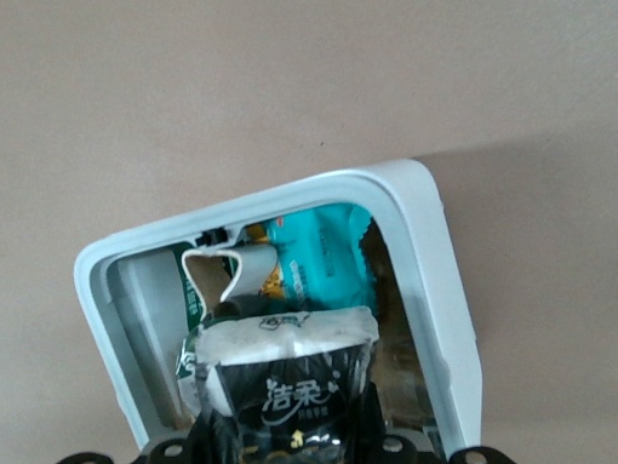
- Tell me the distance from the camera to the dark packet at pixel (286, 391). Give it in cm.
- 11.9 cm
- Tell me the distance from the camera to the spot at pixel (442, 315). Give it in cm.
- 16.1 cm
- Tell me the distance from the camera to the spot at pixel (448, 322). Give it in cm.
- 16.9 cm
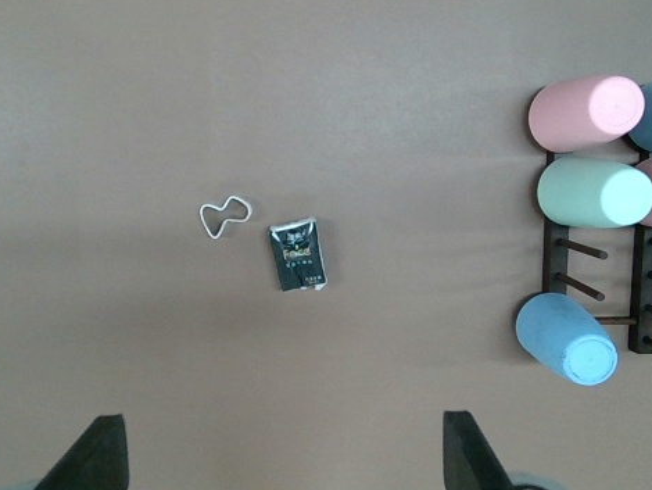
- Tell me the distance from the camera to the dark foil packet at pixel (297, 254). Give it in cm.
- 59.5 cm
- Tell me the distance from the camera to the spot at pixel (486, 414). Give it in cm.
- 65.5 cm
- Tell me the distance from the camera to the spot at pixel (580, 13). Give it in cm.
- 57.7 cm
